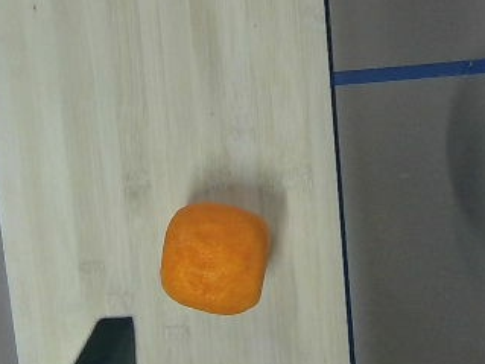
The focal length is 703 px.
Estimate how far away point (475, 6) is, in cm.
44.4
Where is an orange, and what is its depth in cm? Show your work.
Location: (216, 261)
Endpoints: (204, 313), (225, 205)
Apparent size = √((225 - 204)² + (313 - 205)²) = 110 px
Physical size ≈ 6.5 cm
Distance from the camera = focal length · physical size / apparent size = 703 · 6.5 / 110 = 41.5 cm
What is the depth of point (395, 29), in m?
0.449
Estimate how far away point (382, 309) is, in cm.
47.8
